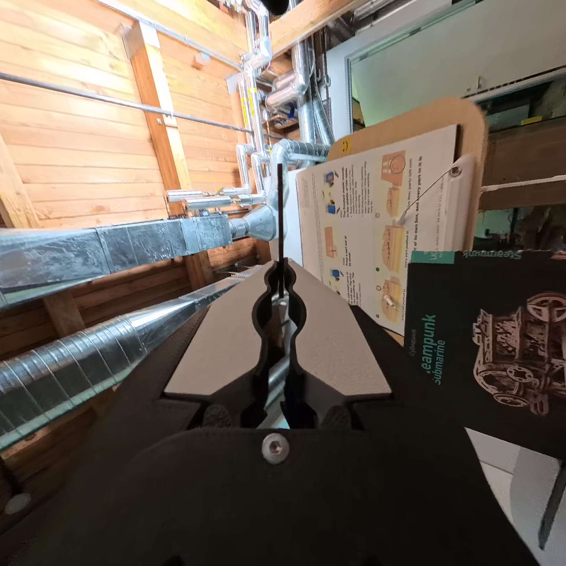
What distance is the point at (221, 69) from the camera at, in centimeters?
about 283.1 centimeters

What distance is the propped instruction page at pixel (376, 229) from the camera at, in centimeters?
about 37.2 centimeters

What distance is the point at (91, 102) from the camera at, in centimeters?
about 200.8 centimeters

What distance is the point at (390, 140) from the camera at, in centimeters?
about 31.8 centimeters

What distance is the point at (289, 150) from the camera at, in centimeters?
about 279.4 centimeters

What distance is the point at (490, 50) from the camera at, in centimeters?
about 272.0 centimeters

